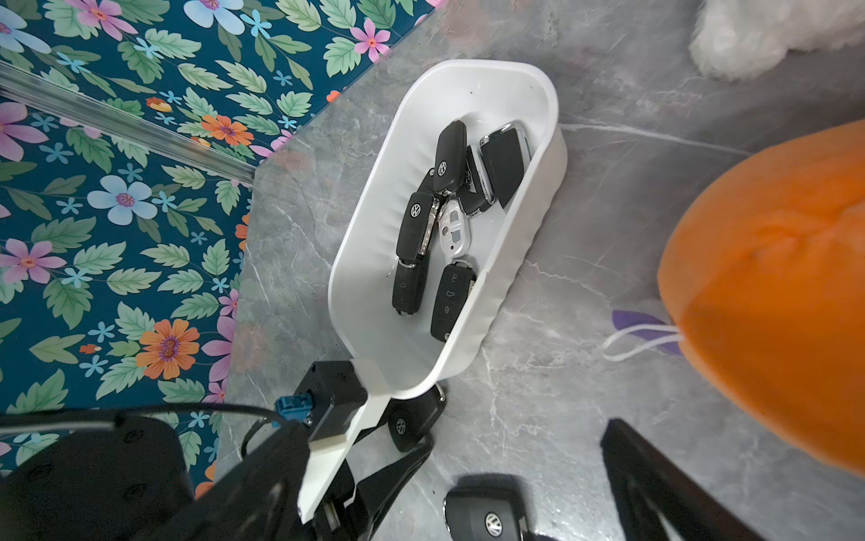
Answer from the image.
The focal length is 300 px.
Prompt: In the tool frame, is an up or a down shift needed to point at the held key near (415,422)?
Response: Down

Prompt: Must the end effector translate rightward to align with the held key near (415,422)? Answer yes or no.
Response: No

